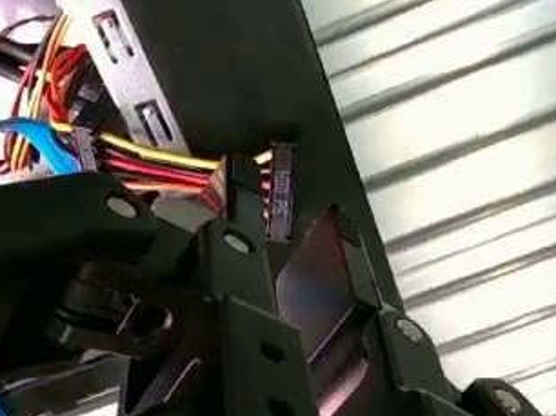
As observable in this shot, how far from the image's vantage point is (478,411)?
11.9cm

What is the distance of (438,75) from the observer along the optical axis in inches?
14.09

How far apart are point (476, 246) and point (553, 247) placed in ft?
0.143

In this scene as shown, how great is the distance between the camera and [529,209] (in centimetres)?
39.6

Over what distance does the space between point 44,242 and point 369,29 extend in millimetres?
274

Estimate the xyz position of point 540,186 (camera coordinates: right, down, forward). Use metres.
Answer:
(0.138, -0.011, 0.391)

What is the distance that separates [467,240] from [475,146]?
2.17 inches

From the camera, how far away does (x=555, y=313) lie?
42.9 centimetres

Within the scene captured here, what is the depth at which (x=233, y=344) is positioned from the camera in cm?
9.0

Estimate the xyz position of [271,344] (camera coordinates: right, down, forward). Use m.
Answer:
(-0.001, 0.018, 0.094)

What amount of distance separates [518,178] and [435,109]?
6.3cm

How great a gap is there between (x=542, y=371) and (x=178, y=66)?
0.361 metres

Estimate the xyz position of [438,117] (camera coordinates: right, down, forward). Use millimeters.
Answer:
(79, -44, 367)

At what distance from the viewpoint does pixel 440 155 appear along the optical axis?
0.377m

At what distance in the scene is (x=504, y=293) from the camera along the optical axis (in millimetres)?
418

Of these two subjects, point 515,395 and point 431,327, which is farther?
point 431,327

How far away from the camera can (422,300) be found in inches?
16.30

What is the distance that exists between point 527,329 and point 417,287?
7.7cm

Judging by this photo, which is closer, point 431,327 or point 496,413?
point 496,413

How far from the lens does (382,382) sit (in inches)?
4.36
